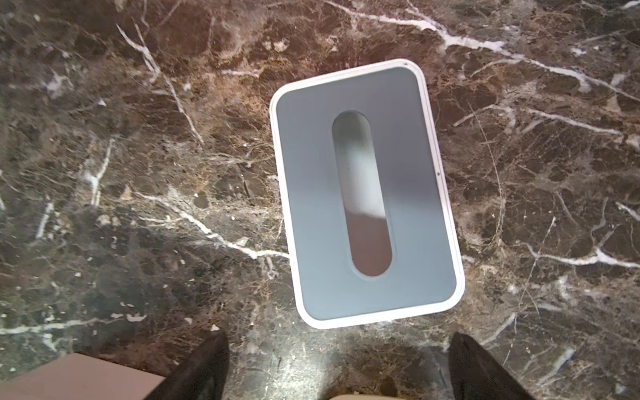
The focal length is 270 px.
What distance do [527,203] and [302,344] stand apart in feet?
0.80

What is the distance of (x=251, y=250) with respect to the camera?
0.904 feet

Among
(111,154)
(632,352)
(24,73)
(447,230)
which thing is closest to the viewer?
(447,230)

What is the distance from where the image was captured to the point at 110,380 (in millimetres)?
264

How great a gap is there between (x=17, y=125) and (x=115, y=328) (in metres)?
0.24

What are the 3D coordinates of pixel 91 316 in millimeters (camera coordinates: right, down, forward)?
(-237, 112, 298)

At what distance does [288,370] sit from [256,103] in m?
0.25

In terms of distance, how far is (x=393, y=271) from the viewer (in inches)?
7.75

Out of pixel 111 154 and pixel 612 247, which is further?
pixel 111 154

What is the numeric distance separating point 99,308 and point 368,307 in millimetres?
285

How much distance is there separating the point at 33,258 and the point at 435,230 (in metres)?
0.41

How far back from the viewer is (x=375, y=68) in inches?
8.26

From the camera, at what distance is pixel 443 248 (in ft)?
0.63

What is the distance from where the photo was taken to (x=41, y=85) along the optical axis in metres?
0.33

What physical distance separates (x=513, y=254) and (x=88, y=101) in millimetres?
466

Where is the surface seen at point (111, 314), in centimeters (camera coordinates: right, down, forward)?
(-21.5, 11.0, 29.5)

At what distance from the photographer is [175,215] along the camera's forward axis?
0.952 feet

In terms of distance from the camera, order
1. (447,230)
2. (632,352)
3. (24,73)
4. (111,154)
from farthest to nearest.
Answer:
(24,73) > (111,154) > (632,352) > (447,230)

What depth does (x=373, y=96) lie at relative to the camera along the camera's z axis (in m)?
0.21

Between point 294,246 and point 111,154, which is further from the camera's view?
point 111,154

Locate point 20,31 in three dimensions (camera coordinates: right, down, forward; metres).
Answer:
(-0.350, -0.185, 0.335)

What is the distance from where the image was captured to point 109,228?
0.30m

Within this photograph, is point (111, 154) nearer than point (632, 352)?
No
